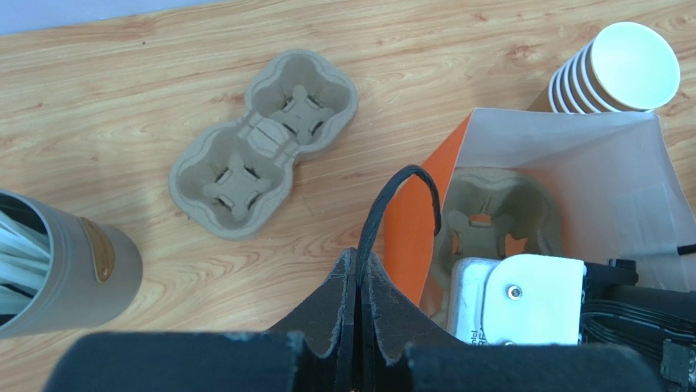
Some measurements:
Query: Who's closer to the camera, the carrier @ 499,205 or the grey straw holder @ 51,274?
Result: The grey straw holder
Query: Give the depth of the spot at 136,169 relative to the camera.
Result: 452 millimeters
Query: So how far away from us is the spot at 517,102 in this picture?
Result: 522 millimeters
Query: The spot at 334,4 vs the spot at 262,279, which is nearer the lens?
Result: The spot at 262,279
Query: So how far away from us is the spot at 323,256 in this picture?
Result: 449 millimeters
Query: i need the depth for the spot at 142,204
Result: 443 millimeters
